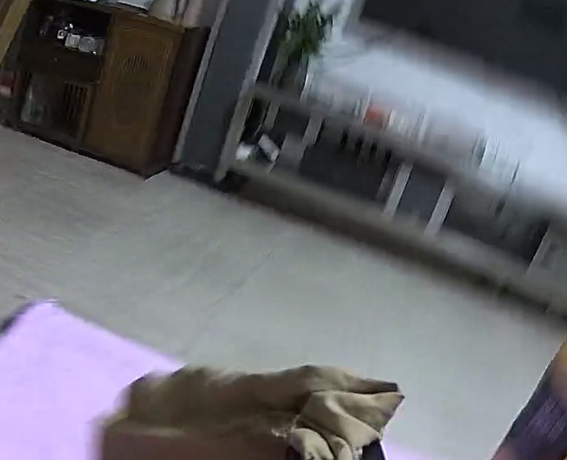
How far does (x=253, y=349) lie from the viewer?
59.41 inches

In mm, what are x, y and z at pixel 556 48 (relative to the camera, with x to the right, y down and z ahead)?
(1036, -732, 2128)

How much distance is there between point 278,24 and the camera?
231.2 centimetres

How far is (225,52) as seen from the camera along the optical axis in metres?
2.292

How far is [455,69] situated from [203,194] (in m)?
1.110

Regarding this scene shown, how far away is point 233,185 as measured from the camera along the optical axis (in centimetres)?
253.2

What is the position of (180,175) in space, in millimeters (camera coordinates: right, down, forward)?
(-427, -232, 2516)

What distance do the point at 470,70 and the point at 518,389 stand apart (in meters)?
1.248

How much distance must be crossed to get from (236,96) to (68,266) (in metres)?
1.037

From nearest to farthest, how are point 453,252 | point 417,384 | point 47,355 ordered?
point 47,355, point 417,384, point 453,252

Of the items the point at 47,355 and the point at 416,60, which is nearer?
the point at 47,355

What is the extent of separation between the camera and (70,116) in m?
2.359

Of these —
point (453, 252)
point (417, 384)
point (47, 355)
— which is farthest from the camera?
point (453, 252)

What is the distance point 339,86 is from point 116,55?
885 millimetres

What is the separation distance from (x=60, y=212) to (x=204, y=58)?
0.853 metres

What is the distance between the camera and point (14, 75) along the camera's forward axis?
2.364m

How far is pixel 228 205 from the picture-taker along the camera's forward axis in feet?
7.855

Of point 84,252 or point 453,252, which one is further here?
point 453,252

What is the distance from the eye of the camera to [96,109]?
2.298 metres

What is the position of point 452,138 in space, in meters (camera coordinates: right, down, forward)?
(0.653, -0.368, 2.312)

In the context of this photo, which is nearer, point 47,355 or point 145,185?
point 47,355

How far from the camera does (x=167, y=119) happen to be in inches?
92.28

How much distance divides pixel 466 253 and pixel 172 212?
109.3 centimetres
